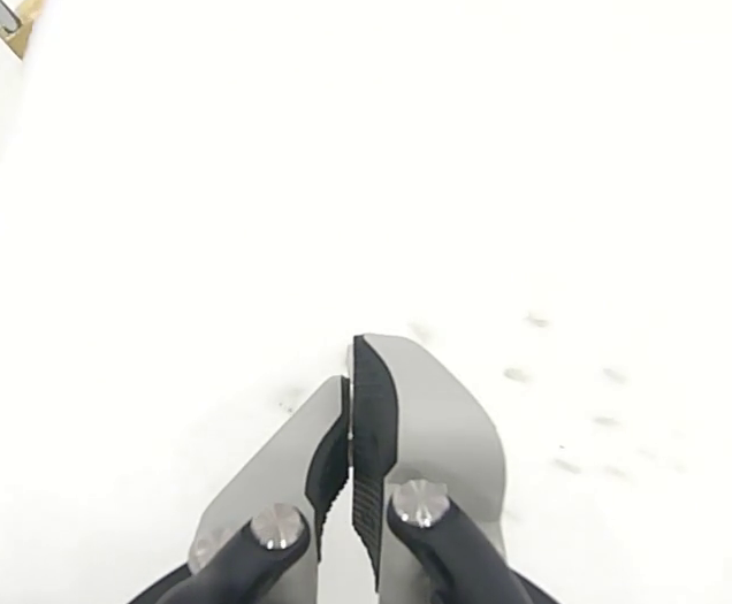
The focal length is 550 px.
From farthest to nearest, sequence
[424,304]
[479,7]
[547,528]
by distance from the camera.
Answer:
1. [479,7]
2. [424,304]
3. [547,528]

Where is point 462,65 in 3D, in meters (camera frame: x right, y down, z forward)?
(0.038, -0.090, 0.224)

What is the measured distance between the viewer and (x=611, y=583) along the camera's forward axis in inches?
6.58

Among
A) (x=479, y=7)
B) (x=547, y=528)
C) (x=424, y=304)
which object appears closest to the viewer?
(x=547, y=528)

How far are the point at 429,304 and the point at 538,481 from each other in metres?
0.070

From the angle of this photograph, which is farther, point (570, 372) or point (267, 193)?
point (267, 193)

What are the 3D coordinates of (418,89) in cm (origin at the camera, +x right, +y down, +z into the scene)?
(2.1, -8.1, 22.2)

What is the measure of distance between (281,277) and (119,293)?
66 millimetres

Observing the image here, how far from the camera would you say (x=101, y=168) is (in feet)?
0.740

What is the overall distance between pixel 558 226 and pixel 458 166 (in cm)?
4.2

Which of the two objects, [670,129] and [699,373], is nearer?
[699,373]

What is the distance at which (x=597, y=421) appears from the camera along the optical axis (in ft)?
0.597

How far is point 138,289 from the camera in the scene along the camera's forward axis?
209mm

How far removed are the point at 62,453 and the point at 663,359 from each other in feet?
0.713

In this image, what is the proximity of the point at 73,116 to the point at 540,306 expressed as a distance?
0.207 m

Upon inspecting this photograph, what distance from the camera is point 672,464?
17.6 cm

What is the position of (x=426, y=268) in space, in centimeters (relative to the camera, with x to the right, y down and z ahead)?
(2.3, -1.2, 20.2)

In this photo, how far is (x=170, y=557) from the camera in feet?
0.592

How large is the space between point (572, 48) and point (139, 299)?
0.621ft

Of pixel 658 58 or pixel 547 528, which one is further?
pixel 658 58

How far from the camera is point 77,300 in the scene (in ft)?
0.690

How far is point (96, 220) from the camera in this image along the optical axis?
8.64 inches

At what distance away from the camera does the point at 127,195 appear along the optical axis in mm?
221
